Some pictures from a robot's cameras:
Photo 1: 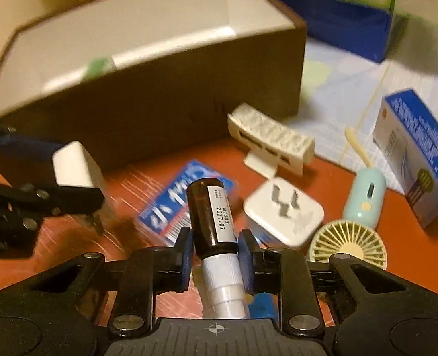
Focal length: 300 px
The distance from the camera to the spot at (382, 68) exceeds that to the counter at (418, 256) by 142 millimeters.
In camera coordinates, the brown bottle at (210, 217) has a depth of 140 millimeters.
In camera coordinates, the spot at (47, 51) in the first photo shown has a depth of 389 millimeters.
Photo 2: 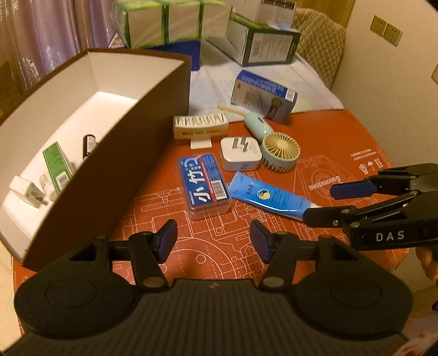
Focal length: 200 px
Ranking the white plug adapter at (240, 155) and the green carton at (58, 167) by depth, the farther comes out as the white plug adapter.
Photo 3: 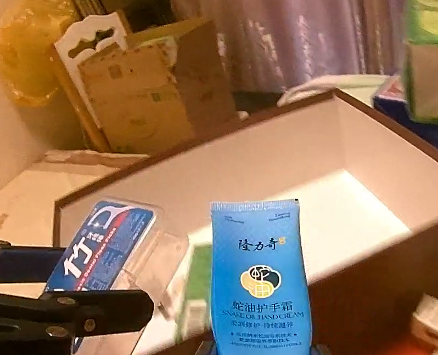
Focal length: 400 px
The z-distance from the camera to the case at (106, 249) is 187 millimeters.
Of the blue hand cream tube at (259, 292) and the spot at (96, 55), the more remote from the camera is the spot at (96, 55).
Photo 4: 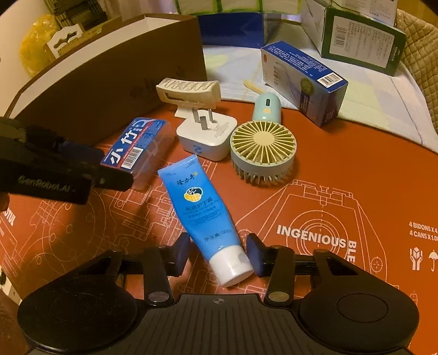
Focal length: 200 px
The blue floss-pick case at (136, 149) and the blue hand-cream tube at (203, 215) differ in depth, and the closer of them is the blue hand-cream tube.
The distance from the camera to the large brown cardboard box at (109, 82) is 207 millimeters.
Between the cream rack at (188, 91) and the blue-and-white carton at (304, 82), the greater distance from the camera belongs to the cream rack.
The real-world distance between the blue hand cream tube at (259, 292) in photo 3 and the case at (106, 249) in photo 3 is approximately 80 millimeters.
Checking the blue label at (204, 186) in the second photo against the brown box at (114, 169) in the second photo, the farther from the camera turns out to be the blue label.
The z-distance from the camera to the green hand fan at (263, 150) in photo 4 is 174 millimeters.
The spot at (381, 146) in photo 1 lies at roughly 282 millimeters from the camera.
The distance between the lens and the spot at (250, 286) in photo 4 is 149 millimeters.
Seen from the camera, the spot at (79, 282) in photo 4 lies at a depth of 55 millimeters.
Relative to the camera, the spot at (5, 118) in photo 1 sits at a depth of 212 millimeters.
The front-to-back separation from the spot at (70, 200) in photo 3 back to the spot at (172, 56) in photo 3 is 694 millimeters.
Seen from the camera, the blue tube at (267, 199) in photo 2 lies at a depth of 270 millimeters.
